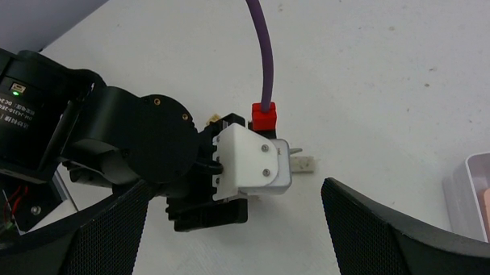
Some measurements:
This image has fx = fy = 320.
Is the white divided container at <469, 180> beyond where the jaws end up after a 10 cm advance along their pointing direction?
no
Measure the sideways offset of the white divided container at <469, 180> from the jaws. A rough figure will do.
23 cm right
